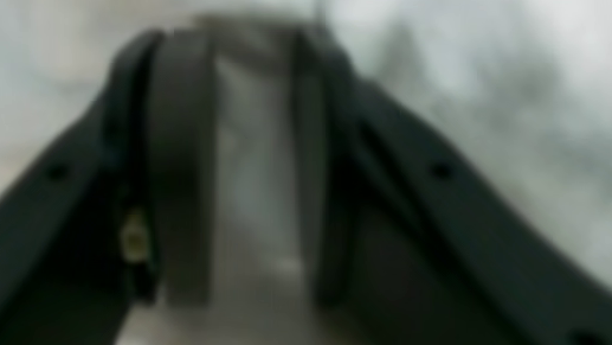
* **range to the surface at (272,136) (meters):** 0.109
* **depth at the surface at (573,275) (meters):** 0.068
* **the surface at (91,18) camera depth (meters):** 0.113
* **measured depth of the surface at (368,134) (meters):** 0.088
* **less depth (the surface at (40,189) vs the surface at (604,153)):** surface at (40,189)
* **the surface at (180,109) camera depth (meters):** 0.087
